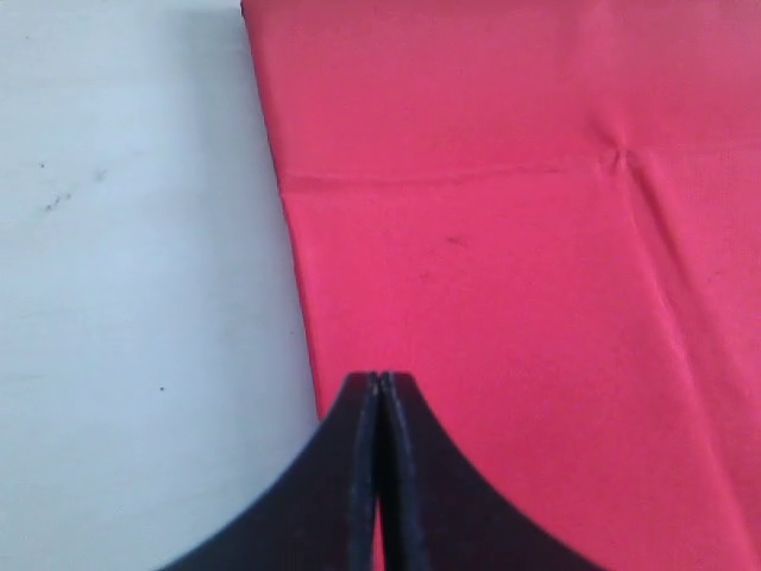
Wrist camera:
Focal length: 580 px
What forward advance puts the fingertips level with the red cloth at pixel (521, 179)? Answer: Estimated 23.5cm.
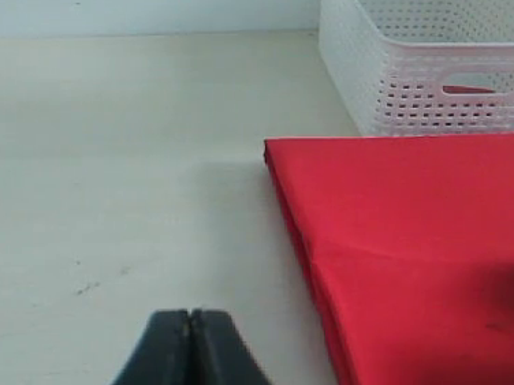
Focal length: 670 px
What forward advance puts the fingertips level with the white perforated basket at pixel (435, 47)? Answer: Estimated 34.5cm.
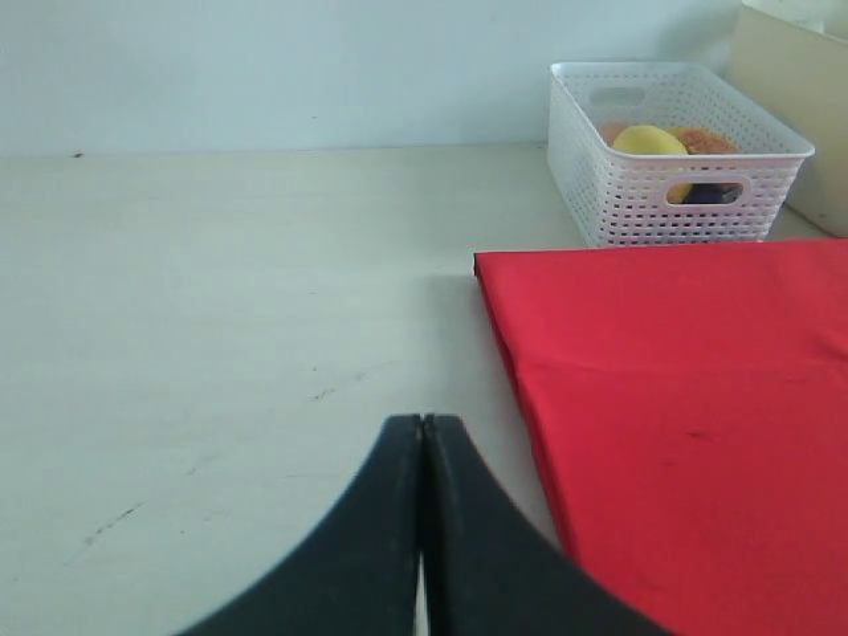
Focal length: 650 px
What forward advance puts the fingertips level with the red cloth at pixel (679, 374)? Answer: Estimated 23.6cm.
